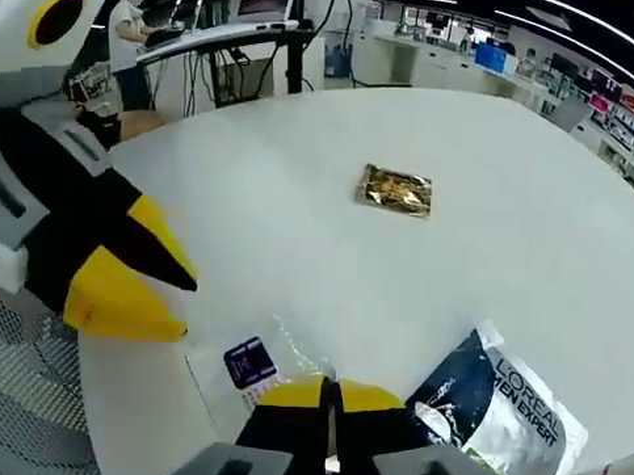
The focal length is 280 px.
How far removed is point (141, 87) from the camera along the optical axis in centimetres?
151.4

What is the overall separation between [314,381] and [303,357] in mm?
28

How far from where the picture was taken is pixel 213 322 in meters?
0.14

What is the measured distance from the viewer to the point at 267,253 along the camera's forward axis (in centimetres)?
17.5

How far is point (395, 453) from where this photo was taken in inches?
2.03

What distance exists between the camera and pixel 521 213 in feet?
0.72

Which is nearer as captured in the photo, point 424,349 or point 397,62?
point 424,349

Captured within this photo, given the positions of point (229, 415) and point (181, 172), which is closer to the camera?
point (229, 415)

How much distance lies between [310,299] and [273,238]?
0.06 m

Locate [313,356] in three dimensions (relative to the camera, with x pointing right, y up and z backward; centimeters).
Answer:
(-0.2, -5.8, -12.7)

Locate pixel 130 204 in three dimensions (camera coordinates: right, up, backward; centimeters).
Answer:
(-8.2, 1.6, -10.1)

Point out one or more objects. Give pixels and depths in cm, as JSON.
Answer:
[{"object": "white counter", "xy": [546, 232], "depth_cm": 20.1}]

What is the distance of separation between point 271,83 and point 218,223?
6.431ft

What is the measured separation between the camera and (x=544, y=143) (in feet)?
1.35

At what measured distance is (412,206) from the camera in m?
0.21

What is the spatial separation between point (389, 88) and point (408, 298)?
0.51 meters

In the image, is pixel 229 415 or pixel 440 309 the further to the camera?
pixel 440 309

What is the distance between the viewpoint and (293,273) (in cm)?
16.4
